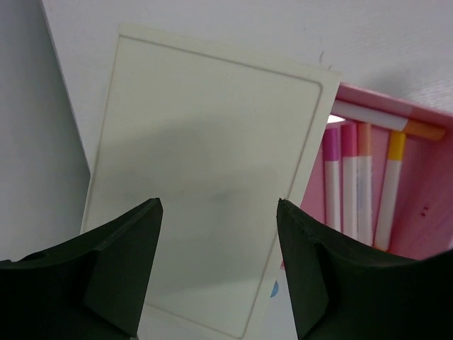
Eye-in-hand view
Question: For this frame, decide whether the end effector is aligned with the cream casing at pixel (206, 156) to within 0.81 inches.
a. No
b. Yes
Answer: a.

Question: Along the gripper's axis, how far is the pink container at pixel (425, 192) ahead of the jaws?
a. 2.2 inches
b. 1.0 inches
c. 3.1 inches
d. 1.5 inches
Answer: a.

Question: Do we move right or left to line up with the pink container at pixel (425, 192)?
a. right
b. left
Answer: a.

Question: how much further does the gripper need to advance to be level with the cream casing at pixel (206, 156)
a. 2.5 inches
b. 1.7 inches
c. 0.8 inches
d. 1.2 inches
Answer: a.

